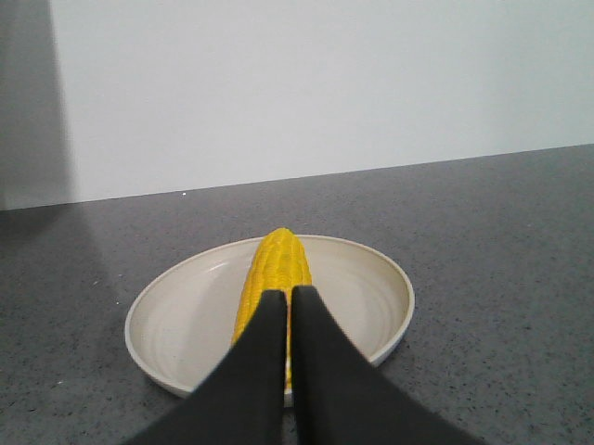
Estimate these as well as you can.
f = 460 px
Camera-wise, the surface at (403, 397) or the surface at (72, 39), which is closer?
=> surface at (403, 397)
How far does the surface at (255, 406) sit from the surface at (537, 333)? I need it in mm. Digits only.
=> 275
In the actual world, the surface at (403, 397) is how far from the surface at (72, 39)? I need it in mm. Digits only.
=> 671
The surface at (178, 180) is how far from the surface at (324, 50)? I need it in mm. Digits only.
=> 282
